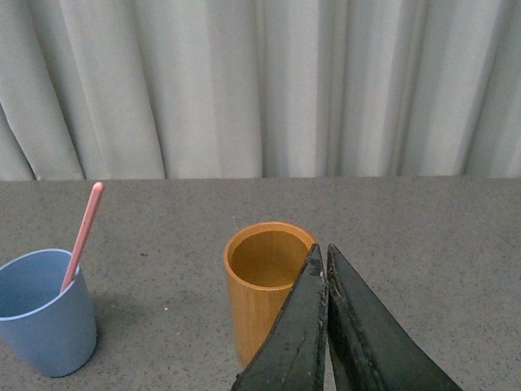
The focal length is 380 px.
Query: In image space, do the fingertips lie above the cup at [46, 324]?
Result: Yes.
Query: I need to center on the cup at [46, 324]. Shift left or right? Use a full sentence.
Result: With the gripper as reference, the cup at [46, 324] sits to the left.
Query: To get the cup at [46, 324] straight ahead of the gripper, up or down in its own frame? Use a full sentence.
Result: In the gripper's own frame, pointing straight at the cup at [46, 324] requires the gripper to move down.
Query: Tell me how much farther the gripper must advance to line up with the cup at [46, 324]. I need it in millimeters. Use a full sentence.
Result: The remaining forward travel before the fingers are even with the cup at [46, 324] is 125 mm.
